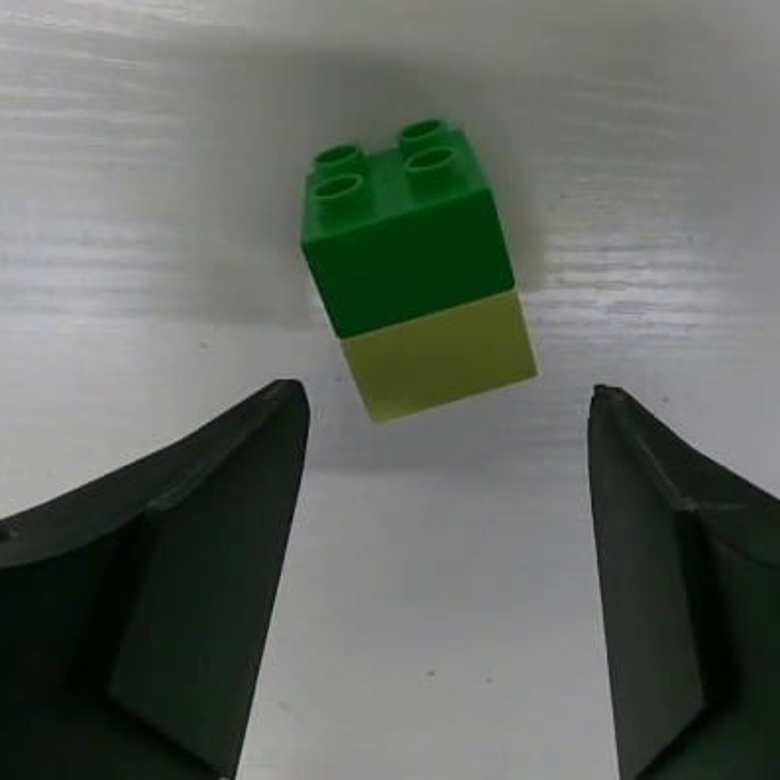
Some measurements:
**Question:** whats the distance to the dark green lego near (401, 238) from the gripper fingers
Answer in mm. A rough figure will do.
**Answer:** 39 mm.

